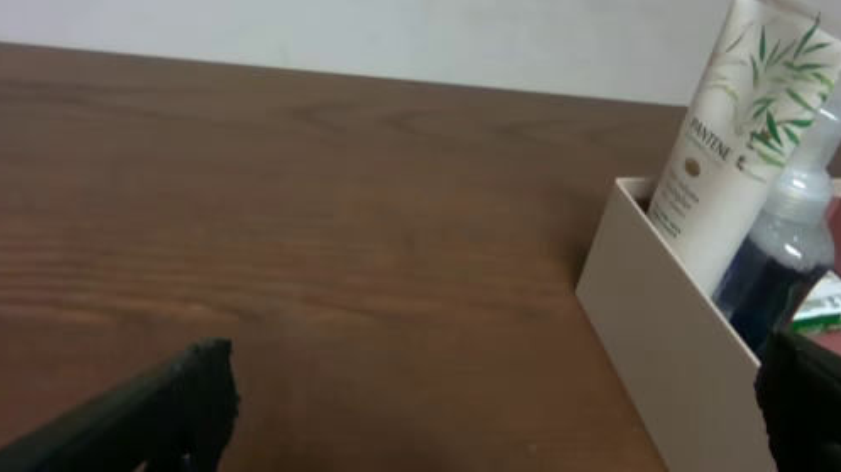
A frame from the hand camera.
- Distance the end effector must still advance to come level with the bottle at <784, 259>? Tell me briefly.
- 15.7 cm along the approach axis.
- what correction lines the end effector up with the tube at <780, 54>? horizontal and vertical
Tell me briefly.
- Just 12.3 cm to the right and 1.4 cm up.
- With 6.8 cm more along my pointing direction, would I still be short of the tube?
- Yes.
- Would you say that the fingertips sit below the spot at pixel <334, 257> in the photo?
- Yes.
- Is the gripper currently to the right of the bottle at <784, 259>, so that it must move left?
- No.
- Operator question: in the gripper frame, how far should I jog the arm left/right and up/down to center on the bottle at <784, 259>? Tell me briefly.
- Shift 15.1 cm to the right and 9.0 cm down.
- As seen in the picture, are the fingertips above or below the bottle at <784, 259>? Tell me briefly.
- The fingertips appear below the bottle at <784, 259> in the picture.
